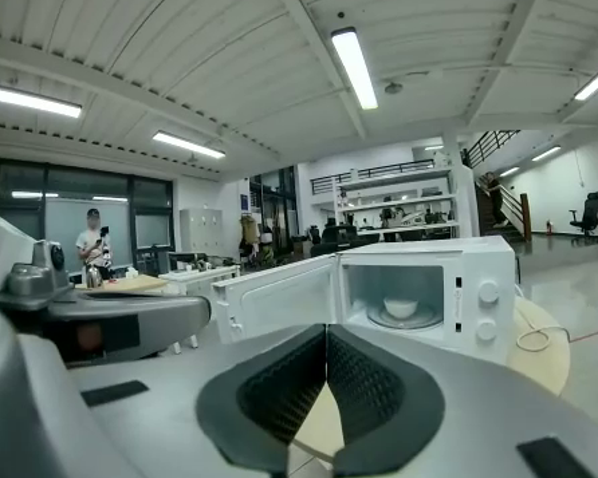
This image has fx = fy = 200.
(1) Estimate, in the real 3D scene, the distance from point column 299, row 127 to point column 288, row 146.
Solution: 0.75 m
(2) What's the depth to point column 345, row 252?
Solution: 0.58 m
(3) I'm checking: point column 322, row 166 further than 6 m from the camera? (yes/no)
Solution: no
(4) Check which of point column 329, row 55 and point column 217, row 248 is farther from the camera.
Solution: point column 217, row 248
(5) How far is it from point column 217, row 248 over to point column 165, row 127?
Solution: 2.60 m
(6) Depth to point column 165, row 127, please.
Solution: 2.66 m
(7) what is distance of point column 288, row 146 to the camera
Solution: 3.87 m
